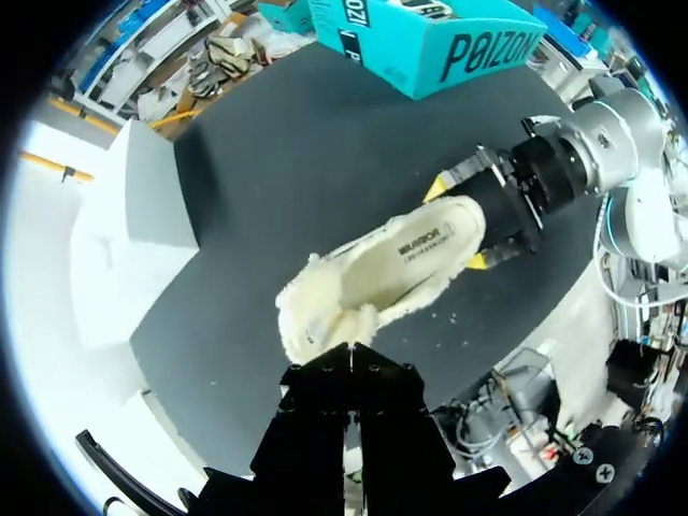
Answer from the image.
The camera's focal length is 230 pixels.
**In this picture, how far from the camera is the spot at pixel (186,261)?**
301 millimeters

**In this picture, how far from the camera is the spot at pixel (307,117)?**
294 millimeters

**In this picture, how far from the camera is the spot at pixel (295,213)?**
290 millimeters

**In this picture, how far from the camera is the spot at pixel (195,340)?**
301 millimeters

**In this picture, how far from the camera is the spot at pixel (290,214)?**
291 millimeters

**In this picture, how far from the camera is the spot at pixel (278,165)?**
296 millimeters

